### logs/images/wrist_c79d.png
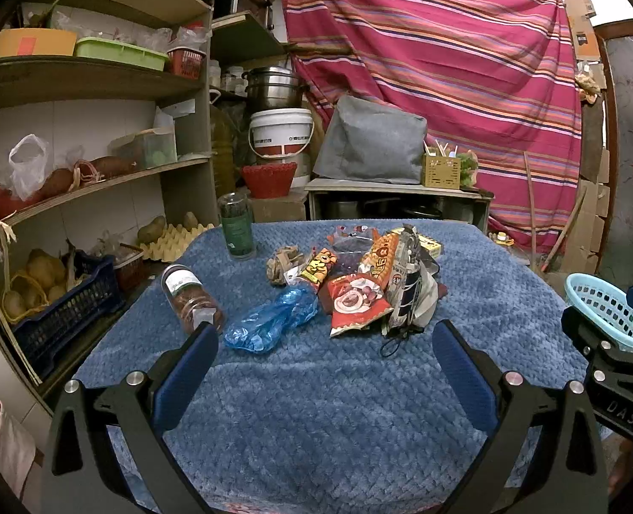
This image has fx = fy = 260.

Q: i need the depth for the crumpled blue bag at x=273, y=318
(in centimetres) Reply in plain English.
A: From the lens, the crumpled blue bag at x=273, y=318 is about 28.7 centimetres away.
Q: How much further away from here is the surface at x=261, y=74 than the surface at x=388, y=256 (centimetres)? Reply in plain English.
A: The surface at x=261, y=74 is more remote from the camera than the surface at x=388, y=256 by 55.7 centimetres.
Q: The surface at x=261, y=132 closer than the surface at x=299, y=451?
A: No.
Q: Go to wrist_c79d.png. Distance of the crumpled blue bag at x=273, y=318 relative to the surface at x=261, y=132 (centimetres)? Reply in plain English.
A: As the crow flies, the surface at x=261, y=132 to the crumpled blue bag at x=273, y=318 is 102.2 centimetres.
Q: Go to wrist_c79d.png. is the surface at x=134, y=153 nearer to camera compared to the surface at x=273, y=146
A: Yes.
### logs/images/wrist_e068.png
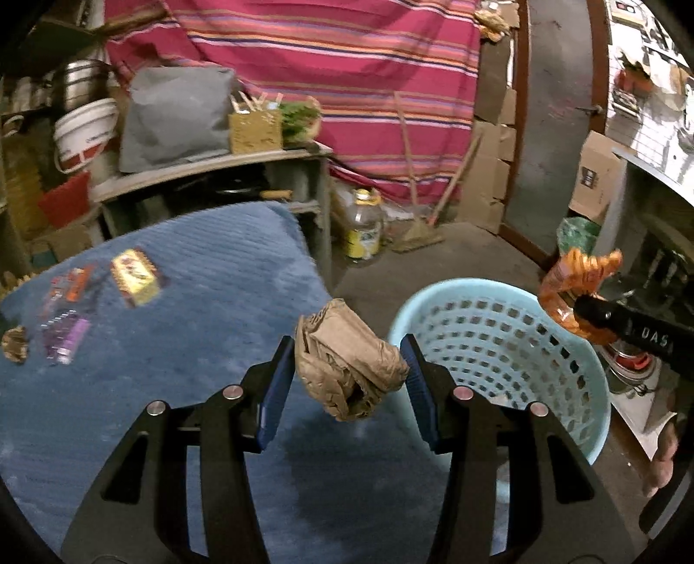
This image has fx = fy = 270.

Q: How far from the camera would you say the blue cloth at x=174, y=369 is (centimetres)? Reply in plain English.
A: The range from the camera to the blue cloth at x=174, y=369 is 18.6 centimetres.
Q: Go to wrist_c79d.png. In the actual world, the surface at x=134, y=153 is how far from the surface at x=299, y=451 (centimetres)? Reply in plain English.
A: The surface at x=299, y=451 lies at a distance from the surface at x=134, y=153 of about 81.0 centimetres.
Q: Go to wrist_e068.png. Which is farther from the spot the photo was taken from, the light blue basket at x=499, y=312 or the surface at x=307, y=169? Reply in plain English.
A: For the light blue basket at x=499, y=312 versus the surface at x=307, y=169, the deeper object is the surface at x=307, y=169.
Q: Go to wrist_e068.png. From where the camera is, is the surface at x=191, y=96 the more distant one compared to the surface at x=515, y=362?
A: Yes.
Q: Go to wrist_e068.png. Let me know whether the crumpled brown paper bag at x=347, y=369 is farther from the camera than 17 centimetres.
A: No.
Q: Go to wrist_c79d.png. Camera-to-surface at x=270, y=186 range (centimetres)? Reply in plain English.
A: From the lens, the surface at x=270, y=186 is about 96.1 centimetres away.
